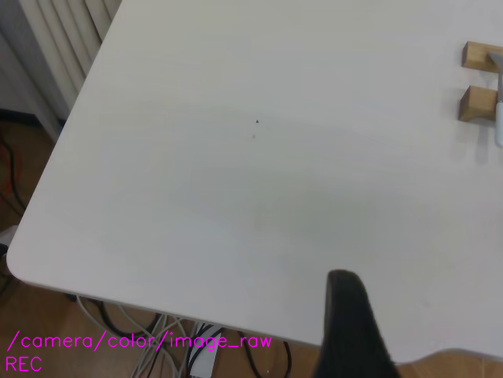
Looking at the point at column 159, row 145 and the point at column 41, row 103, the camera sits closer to the point at column 159, row 145.
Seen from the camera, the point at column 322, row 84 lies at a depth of 0.58m.
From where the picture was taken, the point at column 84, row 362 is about 1.42m away.
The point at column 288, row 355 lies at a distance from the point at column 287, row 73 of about 1.02m.
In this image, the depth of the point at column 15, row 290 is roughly 1.51m.
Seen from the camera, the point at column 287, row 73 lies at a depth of 0.59m.
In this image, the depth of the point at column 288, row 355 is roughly 1.40m.
